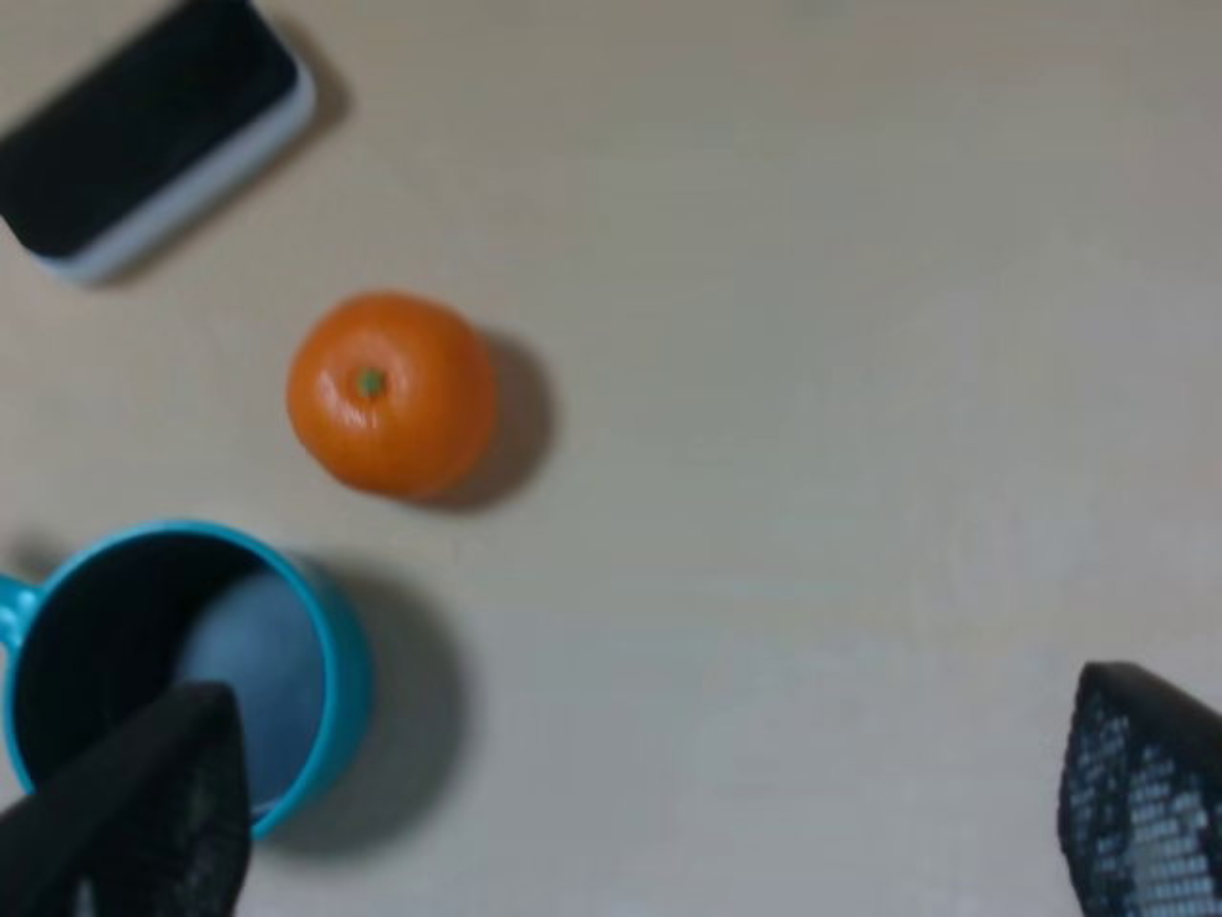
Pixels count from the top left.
breadth of the orange fruit	7.5 centimeters
lens-to-orange fruit distance	40.4 centimeters
sensor-to-pot distance	45.6 centimeters
range the orange fruit at (392, 392) to the pot at (182, 661)	14.6 centimeters
